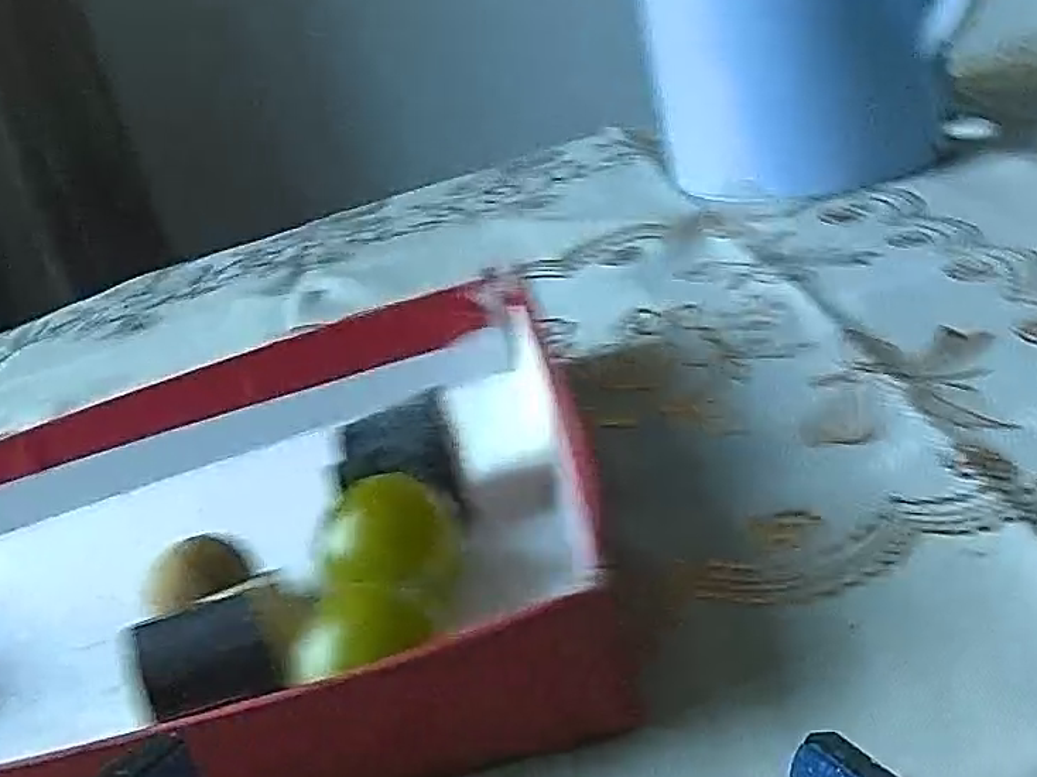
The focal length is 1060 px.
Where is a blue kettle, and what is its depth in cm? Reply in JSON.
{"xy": [798, 36], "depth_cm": 42.4}
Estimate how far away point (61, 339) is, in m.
0.595
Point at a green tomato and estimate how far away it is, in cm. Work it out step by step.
Location: (390, 533)
Edges: (324, 524), (460, 546)
Apparent span = sqrt((460 - 324)^2 + (546 - 524)^2) = 138 px
Physical span ≈ 3.2 cm
Distance = focal length * physical span / apparent span = 1060 * 3.2 / 138 = 24.6 cm
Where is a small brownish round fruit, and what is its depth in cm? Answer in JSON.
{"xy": [209, 558], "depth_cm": 25.7}
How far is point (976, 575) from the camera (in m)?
0.206
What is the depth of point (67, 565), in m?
0.323
